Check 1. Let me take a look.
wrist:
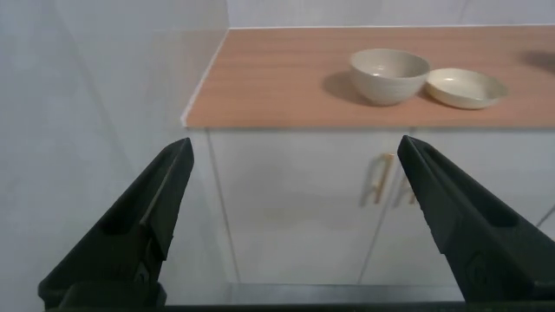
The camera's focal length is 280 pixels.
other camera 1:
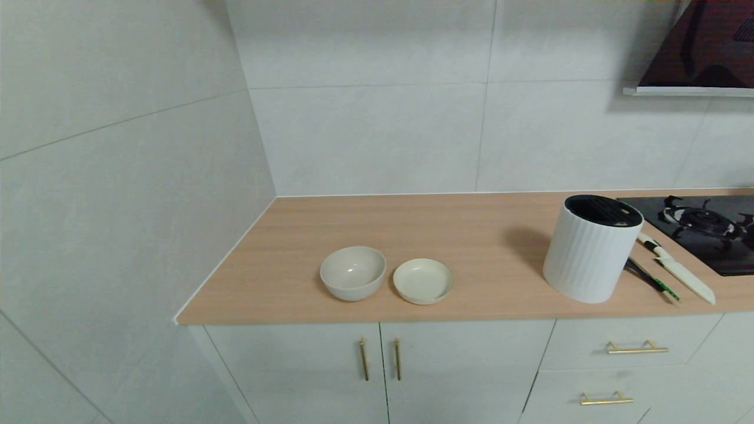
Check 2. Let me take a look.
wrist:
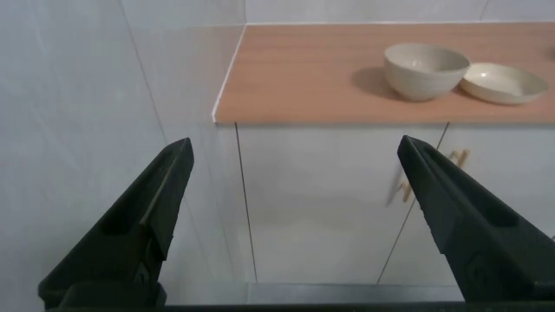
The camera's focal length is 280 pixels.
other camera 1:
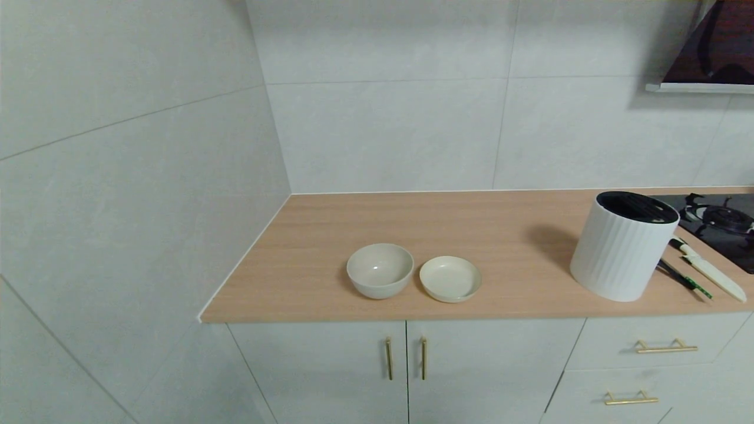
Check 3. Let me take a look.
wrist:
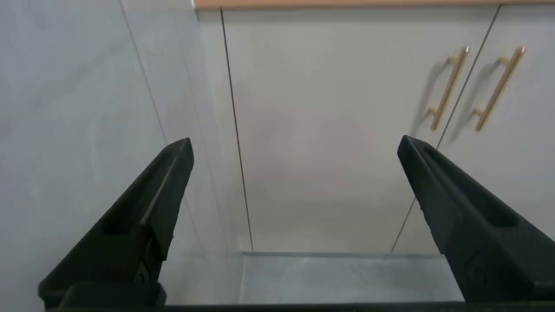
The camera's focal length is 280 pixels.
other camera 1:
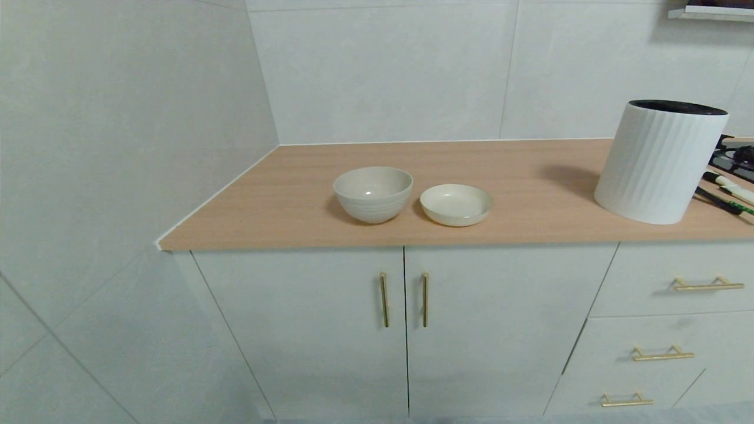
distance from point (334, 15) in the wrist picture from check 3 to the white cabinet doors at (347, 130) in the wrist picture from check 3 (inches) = 8
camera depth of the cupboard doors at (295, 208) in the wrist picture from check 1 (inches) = 27
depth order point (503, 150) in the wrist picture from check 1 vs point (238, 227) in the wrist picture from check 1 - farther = point (238, 227) in the wrist picture from check 1
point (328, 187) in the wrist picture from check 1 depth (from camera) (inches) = 25
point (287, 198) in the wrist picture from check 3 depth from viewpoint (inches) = 26
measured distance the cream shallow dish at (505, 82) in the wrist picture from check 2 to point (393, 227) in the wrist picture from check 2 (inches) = 16
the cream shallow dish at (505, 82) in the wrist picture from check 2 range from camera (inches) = 22
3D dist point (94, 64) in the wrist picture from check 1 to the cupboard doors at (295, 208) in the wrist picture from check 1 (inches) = 20
